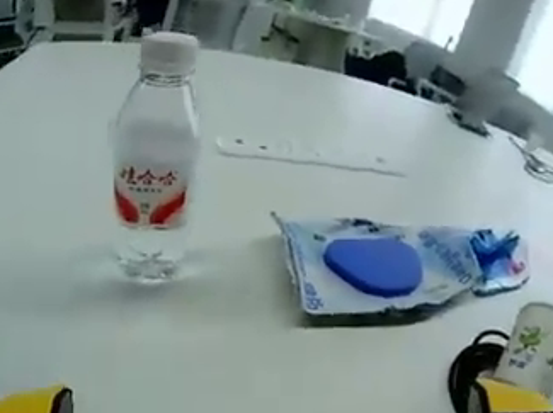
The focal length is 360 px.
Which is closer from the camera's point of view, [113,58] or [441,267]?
[441,267]

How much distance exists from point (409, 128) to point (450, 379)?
65.3 centimetres

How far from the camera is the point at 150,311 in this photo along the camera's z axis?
23.9 centimetres

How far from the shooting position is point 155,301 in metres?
0.247

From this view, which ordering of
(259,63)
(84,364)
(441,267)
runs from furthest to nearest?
(259,63) > (441,267) > (84,364)

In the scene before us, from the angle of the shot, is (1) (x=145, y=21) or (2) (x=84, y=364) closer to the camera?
(2) (x=84, y=364)

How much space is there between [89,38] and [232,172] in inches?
87.86

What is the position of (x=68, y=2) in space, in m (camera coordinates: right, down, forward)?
(-1.304, -1.360, 1.768)

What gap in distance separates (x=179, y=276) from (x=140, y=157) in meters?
0.118

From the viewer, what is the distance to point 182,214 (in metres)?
0.225

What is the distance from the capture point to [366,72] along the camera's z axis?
97.81 inches

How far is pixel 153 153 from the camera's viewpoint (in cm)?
19.1

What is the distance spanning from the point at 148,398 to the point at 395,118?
31.84 inches

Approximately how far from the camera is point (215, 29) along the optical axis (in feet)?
5.805

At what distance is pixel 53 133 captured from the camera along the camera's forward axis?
0.397 metres

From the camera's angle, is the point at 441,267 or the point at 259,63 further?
the point at 259,63

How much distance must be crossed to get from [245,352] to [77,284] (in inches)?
5.38

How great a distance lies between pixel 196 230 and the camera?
32.2 cm

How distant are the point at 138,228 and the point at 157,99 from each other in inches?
3.31

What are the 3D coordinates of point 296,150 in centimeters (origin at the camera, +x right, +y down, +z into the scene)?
(2.9, -8.0, 50.9)

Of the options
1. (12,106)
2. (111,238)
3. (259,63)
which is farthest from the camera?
(259,63)

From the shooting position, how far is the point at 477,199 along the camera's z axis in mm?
579

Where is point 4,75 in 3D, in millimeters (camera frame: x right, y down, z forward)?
(-535, -278, 532)
